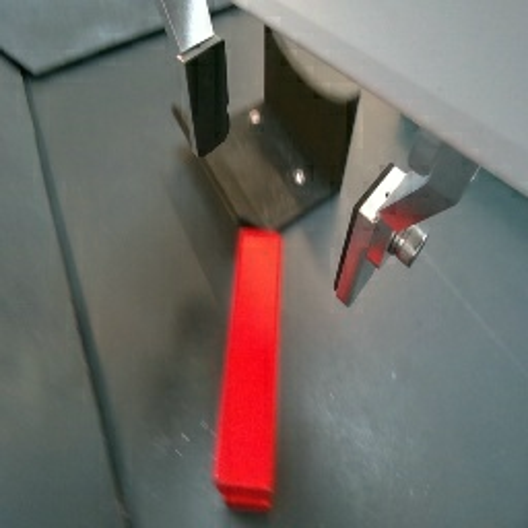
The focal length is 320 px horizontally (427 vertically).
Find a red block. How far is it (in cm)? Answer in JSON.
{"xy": [244, 456], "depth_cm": 13.5}
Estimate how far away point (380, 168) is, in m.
0.302
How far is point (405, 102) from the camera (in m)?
0.069
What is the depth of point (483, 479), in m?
0.185
